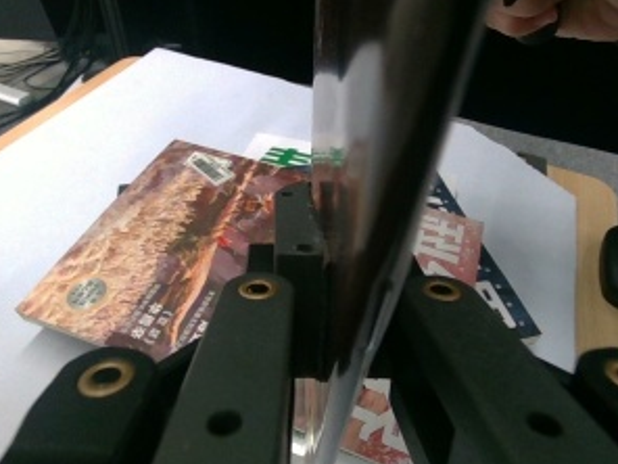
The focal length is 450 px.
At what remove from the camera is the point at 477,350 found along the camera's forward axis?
0.063 meters

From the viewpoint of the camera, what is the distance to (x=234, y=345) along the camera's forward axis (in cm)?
6.4

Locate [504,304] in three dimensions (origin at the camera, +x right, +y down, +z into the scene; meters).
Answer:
(0.125, 0.046, 0.293)

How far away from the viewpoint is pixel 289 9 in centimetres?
133.2

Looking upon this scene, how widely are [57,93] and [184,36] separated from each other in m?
0.581

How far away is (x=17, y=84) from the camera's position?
173.5 centimetres

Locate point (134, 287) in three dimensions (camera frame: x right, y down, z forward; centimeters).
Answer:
(-10.9, 3.4, 27.8)

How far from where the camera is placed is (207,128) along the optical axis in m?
0.454

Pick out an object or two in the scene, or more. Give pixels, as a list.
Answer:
- magazine [385, 134]

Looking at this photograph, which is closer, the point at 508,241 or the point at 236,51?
the point at 508,241

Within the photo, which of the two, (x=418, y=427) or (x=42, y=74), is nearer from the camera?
(x=418, y=427)

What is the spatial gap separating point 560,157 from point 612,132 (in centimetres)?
42.4

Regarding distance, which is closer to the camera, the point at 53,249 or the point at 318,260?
the point at 318,260

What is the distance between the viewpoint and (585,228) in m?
0.404

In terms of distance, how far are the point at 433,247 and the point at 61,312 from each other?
0.241m

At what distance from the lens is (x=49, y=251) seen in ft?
1.097

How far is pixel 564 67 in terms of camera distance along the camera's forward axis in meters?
1.110

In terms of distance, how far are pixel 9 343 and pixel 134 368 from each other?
28.2 centimetres
